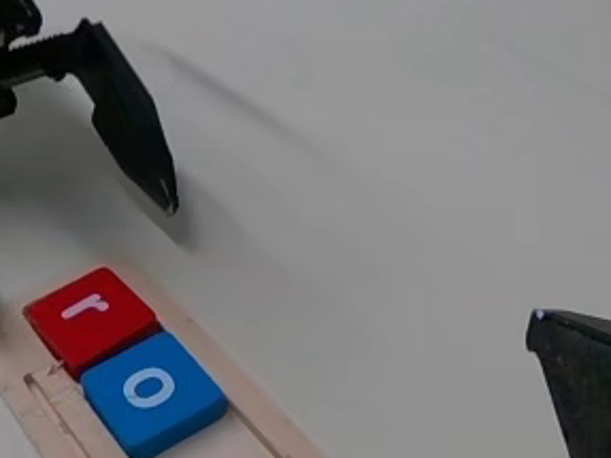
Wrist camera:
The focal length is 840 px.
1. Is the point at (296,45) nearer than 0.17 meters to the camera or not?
no
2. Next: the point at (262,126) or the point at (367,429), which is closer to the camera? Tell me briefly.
The point at (367,429), it seems.
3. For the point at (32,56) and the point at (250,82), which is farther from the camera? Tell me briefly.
The point at (250,82), by depth.
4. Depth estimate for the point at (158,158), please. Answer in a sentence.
Its depth is about 0.281 meters.
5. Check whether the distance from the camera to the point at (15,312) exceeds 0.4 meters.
no
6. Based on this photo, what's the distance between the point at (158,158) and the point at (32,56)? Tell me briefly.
0.058 meters or so.
